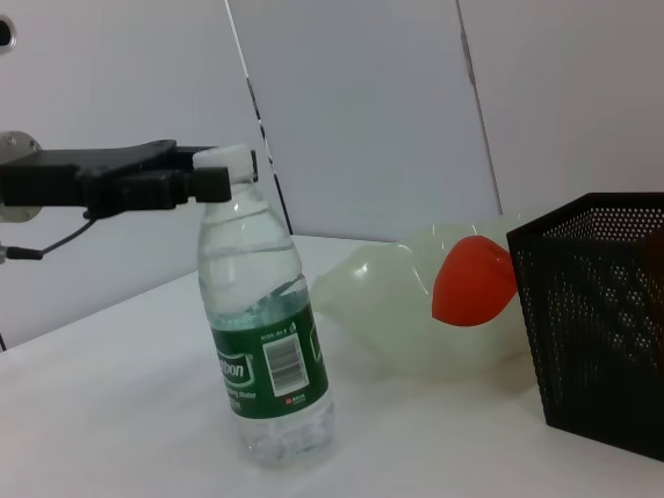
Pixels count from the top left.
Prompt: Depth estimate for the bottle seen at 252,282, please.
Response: 14.9 in

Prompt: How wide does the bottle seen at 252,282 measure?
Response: 2.3 in

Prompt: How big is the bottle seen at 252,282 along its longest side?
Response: 6.9 in

